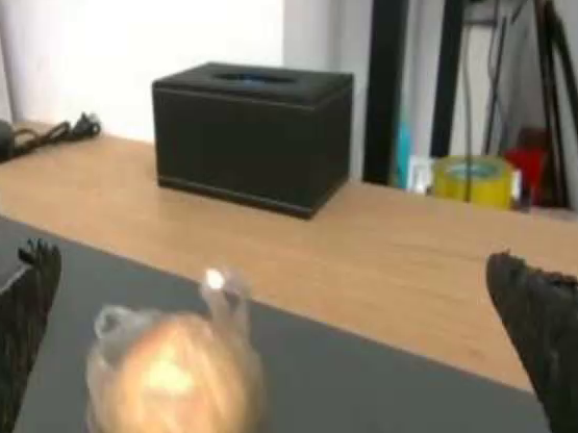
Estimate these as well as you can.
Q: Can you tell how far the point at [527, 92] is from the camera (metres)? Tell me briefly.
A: I'd say 2.466 m.
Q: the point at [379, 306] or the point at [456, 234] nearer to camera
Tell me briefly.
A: Pretty sure it's the point at [379, 306].
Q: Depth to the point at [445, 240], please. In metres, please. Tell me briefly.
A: I'd say 0.505 m.
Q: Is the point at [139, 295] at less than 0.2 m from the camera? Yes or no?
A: No.
